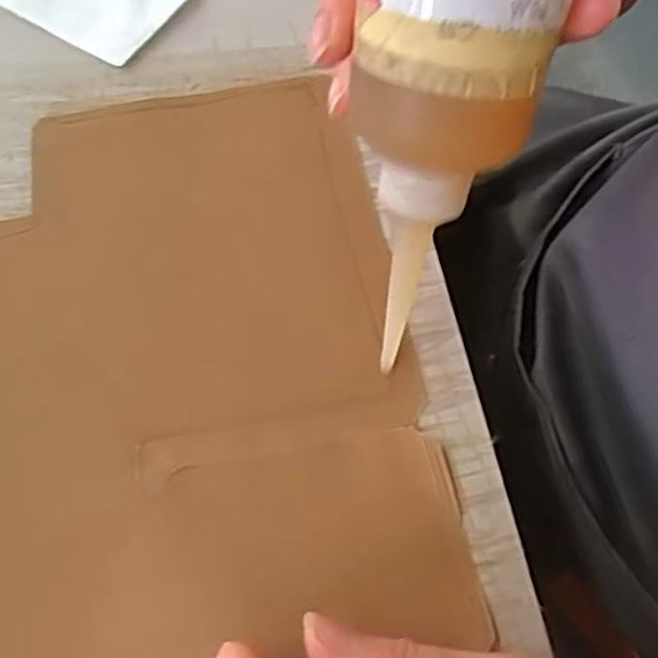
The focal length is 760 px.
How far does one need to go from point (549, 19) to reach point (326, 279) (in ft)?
0.457

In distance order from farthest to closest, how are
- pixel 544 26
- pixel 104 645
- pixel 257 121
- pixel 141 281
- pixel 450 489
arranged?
pixel 257 121 → pixel 141 281 → pixel 450 489 → pixel 104 645 → pixel 544 26

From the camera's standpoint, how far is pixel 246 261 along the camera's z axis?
0.998ft

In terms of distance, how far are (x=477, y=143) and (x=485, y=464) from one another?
11.6 cm

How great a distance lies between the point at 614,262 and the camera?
315mm

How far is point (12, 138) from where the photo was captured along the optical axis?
33.0cm

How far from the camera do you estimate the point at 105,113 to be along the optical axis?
335 millimetres

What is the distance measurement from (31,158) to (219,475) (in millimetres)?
167

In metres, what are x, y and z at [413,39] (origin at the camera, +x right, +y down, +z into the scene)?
(0.022, -0.077, 0.195)

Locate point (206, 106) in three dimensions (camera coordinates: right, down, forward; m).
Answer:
(-0.057, -0.103, 0.338)

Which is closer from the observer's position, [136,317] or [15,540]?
[15,540]

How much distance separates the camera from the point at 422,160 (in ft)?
0.737

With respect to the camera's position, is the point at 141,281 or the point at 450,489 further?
the point at 141,281

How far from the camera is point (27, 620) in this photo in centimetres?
24.4

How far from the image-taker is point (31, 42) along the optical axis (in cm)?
35.3

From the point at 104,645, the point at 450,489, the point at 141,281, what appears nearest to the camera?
the point at 104,645

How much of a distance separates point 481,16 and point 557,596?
0.241m

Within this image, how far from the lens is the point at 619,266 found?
0.311 meters

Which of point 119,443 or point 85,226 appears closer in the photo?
point 119,443

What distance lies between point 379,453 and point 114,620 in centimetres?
10.2

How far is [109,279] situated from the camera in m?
0.299

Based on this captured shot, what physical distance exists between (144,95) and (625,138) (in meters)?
0.252

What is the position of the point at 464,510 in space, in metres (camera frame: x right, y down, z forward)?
(0.046, 0.062, 0.268)
